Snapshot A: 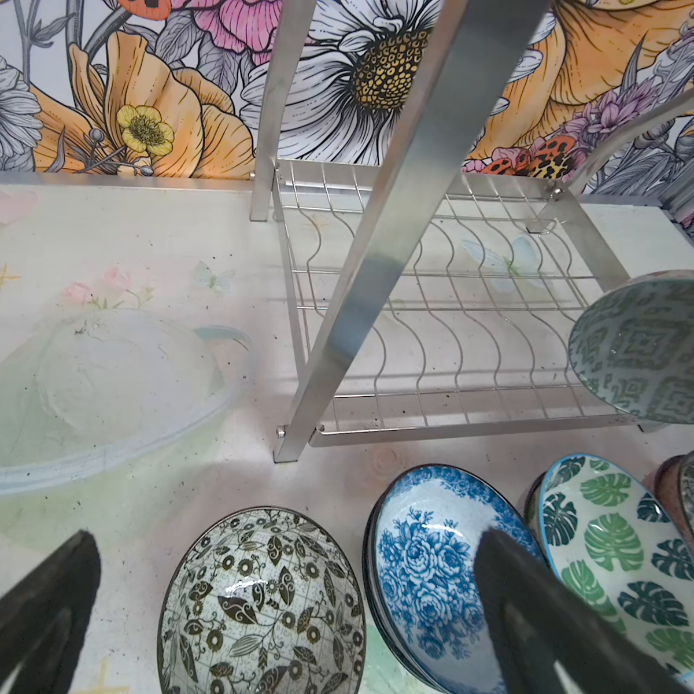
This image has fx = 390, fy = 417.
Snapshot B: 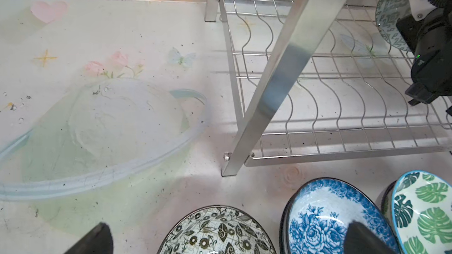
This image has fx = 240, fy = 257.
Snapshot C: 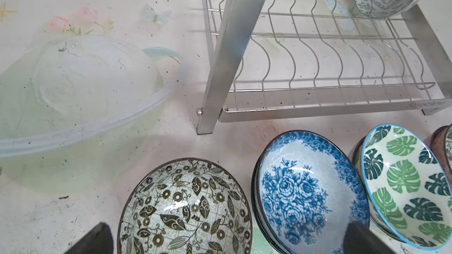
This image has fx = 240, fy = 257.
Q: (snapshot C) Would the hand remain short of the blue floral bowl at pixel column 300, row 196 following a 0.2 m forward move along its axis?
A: no
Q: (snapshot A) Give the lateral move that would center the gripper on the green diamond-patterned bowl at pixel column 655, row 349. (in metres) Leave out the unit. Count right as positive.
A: +0.294
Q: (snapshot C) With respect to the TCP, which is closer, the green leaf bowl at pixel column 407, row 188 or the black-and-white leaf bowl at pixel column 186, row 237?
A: black-and-white leaf bowl
